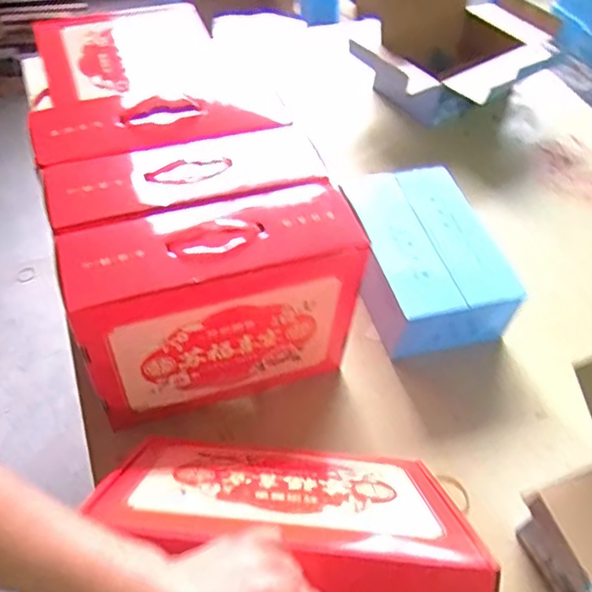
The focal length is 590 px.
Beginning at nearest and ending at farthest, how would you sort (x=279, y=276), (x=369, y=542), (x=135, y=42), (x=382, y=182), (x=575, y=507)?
(x=369, y=542)
(x=575, y=507)
(x=279, y=276)
(x=382, y=182)
(x=135, y=42)

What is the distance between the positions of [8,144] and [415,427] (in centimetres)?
201.1

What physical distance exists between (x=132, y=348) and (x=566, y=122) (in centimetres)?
115.8

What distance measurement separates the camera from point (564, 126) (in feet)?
4.406

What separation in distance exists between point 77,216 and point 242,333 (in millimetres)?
232

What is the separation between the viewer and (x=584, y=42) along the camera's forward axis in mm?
2500

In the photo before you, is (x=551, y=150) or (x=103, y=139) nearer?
(x=103, y=139)

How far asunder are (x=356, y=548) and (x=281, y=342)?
13.04 inches

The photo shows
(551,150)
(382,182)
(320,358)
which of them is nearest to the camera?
(320,358)

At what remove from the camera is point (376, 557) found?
0.464 meters

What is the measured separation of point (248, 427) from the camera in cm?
84.1

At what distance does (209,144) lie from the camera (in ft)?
2.527

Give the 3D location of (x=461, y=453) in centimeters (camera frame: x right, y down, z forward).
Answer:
(23.7, 22.5, 84.4)

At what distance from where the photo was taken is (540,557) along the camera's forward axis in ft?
2.320

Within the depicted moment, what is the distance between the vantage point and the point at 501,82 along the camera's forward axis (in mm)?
1175

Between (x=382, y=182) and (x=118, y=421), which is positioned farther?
(x=382, y=182)

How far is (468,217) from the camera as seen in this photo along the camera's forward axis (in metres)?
0.988

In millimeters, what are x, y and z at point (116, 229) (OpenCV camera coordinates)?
(-199, -74, 655)

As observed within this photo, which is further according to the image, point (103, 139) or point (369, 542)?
point (103, 139)

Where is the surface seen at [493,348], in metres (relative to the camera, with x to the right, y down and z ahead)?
(0.309, 0.083, 0.921)

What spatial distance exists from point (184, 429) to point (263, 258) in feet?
1.038

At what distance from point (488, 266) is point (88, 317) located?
1.988 ft

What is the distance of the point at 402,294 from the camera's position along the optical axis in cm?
85.6
